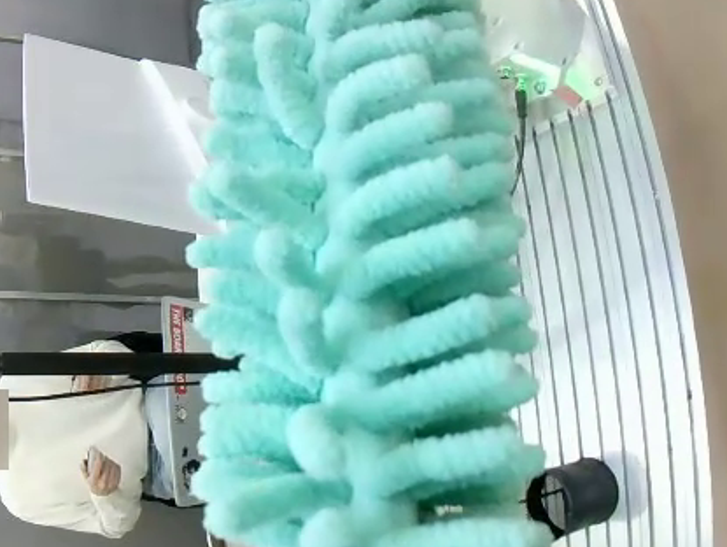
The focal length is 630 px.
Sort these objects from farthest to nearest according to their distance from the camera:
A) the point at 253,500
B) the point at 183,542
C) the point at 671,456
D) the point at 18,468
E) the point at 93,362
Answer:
1. the point at 183,542
2. the point at 18,468
3. the point at 671,456
4. the point at 93,362
5. the point at 253,500

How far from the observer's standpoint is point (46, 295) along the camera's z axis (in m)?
2.401

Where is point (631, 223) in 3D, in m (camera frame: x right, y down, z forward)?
(0.303, -0.060, 0.668)

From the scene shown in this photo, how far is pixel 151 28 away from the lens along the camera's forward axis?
3025 millimetres

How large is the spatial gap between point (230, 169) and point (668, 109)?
0.477 meters

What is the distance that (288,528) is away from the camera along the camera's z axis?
10.6 cm

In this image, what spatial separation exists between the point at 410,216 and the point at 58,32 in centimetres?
325.6

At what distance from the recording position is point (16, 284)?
2346 millimetres

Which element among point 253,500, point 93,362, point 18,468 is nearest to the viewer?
point 253,500

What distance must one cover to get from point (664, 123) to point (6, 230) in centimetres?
258.2

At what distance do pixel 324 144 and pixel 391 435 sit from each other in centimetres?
6.4

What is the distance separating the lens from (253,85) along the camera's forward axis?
0.147m

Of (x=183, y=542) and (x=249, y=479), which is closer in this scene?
(x=249, y=479)

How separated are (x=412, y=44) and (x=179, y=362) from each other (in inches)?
16.40

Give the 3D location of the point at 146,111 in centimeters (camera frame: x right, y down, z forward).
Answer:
(-34.3, -26.1, 94.0)

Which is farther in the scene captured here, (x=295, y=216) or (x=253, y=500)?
(x=295, y=216)

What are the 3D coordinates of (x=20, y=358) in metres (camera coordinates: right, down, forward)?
(-0.255, 0.059, 0.417)

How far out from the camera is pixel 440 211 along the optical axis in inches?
4.79

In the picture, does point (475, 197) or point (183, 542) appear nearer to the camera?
point (475, 197)

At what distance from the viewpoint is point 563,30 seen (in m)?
0.708

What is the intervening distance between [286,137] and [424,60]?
0.036 meters

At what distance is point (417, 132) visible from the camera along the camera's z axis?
12.2cm

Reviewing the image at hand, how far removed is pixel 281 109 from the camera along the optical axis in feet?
0.456
